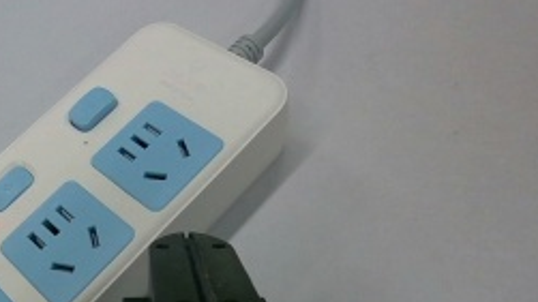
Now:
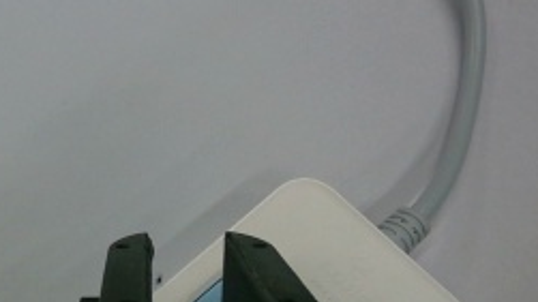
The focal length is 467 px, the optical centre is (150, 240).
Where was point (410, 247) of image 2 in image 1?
[249, 63]
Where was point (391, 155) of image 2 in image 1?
[249, 25]
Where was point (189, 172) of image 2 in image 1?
[91, 67]
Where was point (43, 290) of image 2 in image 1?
out of view
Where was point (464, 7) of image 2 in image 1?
out of view
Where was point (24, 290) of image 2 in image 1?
out of view
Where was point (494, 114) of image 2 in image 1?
out of view
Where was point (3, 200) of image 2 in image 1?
out of view
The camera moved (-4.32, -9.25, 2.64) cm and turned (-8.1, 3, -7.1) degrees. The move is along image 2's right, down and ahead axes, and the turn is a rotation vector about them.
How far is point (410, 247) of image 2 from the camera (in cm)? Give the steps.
In image 1: (249, 63)
Lens distortion: small
Corrected for the turn = (249, 63) rotated by (8.1, -3, 7.1) degrees = (256, -1)
Shift in y = -1 - 247 = -248 px
Pixels from centre = -1 - 240 = -241 px
Depth = (focal length * move down - pixels from centre * move ahead) / shift = (467 * (-9.25) - (-241) * 2.64) / (-248) = (-4319.75 - (-636.24)) / (-248) = -3683.51 / (-248) = 14.9 cm
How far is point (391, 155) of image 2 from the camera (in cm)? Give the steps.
In image 1: (249, 25)
Lens distortion: small
Corrected for the turn = (249, 25) rotated by (8.1, -3, 7.1) degrees = (262, -44)
Shift in y = -44 - 155 = -199 px
Pixels from centre = -44 - 240 = -284 px
Depth = (focal length * move down - pixels from centre * move ahead) / shift = (467 * (-9.25) - (-284) * 2.64) / (-199) = (-4319.75 - (-749.76)) / (-199) = -3569.99 / (-199) = 17.9 cm
